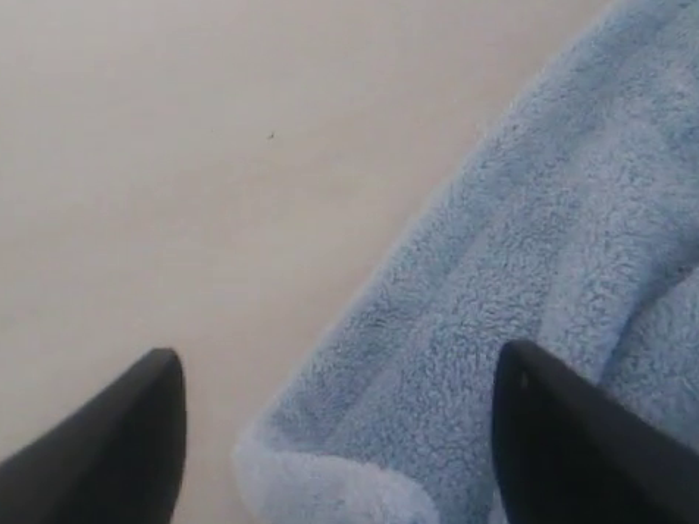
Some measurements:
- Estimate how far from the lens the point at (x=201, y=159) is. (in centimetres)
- approx. 26.1 cm
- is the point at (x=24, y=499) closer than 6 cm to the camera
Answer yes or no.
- no
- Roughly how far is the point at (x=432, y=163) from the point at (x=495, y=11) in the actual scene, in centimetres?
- approx. 6.7 cm
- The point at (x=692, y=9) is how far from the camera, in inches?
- approx. 9.6 in
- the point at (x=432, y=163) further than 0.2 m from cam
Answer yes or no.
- yes
